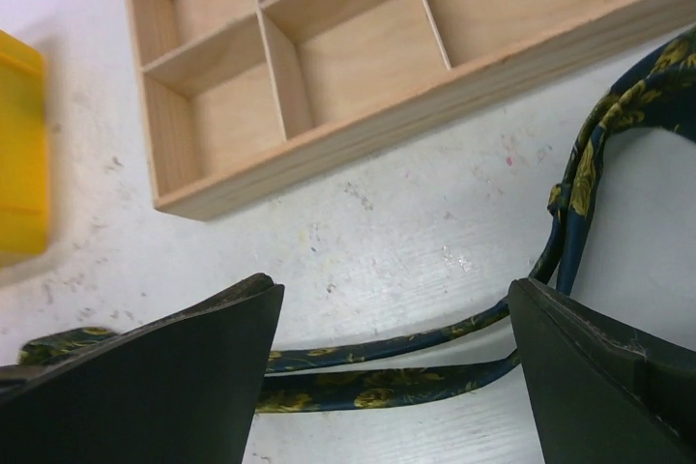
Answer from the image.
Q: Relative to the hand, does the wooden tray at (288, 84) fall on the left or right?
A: Left, as far as I can tell.
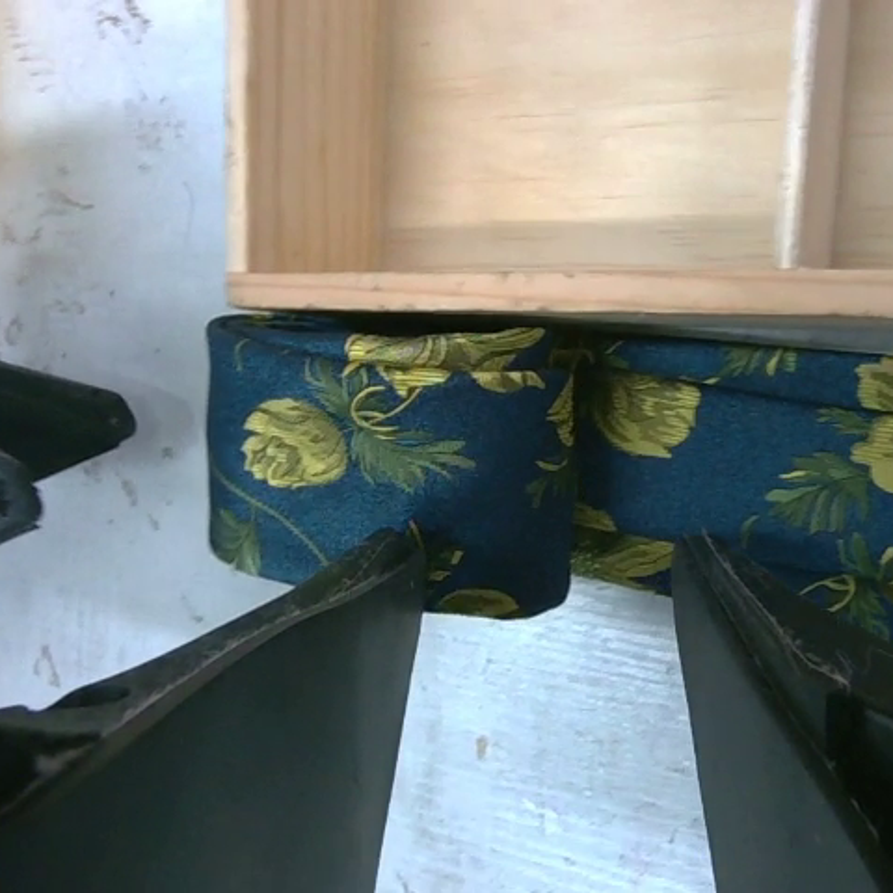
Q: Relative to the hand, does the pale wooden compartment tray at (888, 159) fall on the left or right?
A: Right, as far as I can tell.
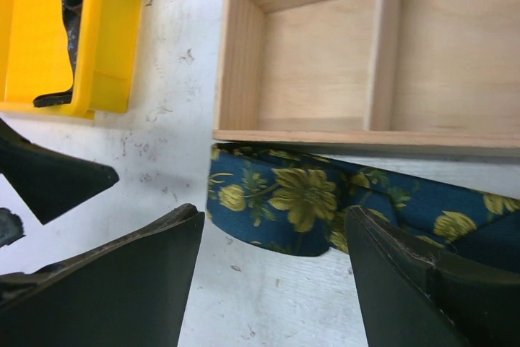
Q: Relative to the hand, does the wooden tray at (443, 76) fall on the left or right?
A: Right, as far as I can tell.
